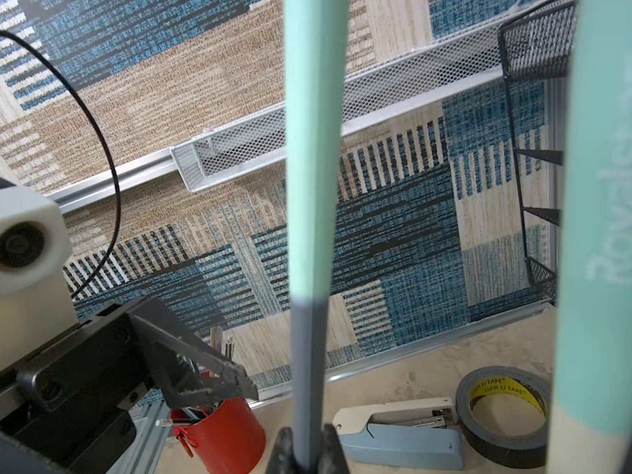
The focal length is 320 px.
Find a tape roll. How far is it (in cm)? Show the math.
Location: (508, 451)
Edges: (498, 463), (504, 366)
Apparent size = √((504 - 498)² + (463 - 366)²) = 97 px
Real size ≈ 10.7 cm
Depth = focal length × real size / apparent size = 320 × 10.7 / 97 = 35.3 cm
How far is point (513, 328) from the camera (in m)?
0.488
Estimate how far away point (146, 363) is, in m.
0.198
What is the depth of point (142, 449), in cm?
55.7
